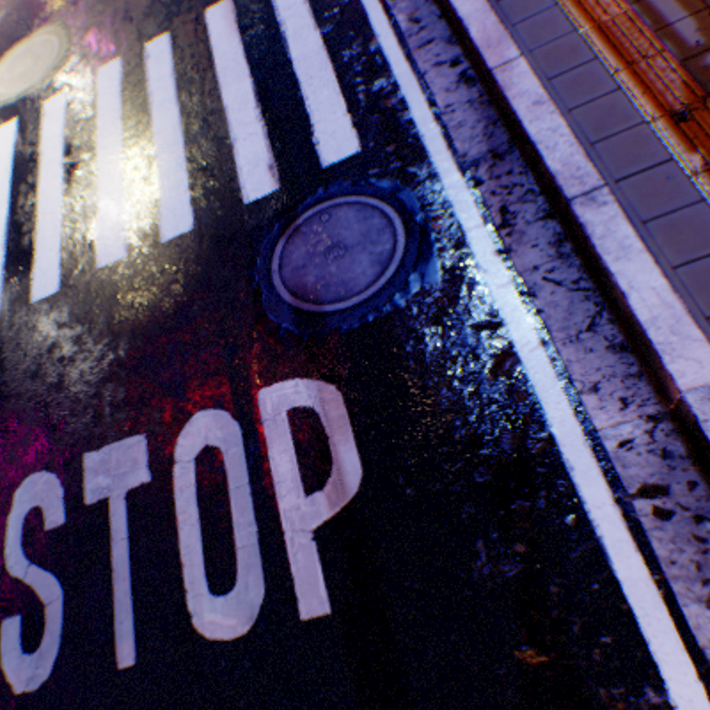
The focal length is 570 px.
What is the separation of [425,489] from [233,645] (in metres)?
1.45

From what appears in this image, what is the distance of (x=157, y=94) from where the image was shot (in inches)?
242

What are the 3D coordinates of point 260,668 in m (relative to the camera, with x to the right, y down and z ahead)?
(-0.55, 1.79, 3.04)

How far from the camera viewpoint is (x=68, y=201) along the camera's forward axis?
5.76 m

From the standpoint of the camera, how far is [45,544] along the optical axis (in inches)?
151

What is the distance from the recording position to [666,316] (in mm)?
3198

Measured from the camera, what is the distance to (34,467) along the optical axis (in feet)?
13.8

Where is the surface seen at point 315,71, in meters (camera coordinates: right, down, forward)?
(-0.40, -2.56, 5.47)

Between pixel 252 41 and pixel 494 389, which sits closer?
pixel 494 389

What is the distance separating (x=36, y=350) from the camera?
4.84m

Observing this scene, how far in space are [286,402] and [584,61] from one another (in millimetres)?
3062

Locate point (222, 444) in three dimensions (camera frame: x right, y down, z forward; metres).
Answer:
(-0.93, 0.64, 3.83)

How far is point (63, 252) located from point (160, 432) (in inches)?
98.9

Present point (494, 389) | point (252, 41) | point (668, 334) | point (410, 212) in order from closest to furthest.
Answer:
point (668, 334) < point (494, 389) < point (410, 212) < point (252, 41)

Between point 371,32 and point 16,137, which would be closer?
point 371,32

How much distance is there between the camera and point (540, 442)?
3.26 metres

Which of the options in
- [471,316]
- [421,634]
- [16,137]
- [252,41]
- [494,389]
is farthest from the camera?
[16,137]

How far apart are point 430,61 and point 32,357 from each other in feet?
13.9

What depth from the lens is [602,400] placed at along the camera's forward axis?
10.7 feet

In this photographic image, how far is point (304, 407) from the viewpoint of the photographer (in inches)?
149

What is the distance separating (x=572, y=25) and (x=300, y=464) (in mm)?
3624

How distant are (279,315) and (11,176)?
14.3 ft

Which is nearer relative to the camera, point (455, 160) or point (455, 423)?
point (455, 423)
